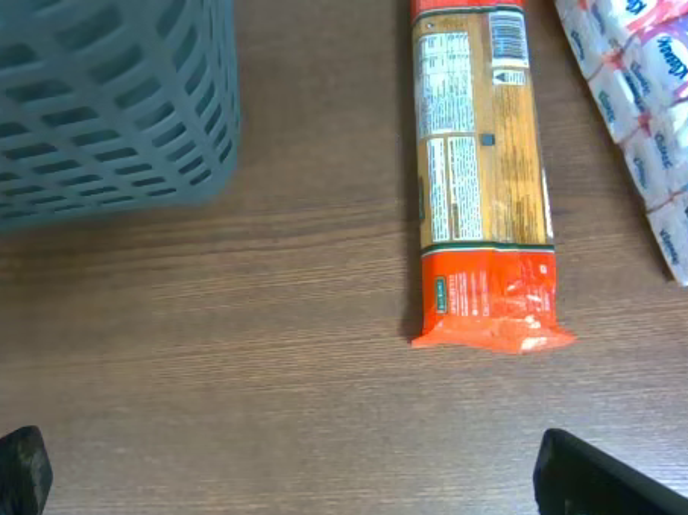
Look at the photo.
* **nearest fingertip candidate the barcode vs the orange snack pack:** the orange snack pack
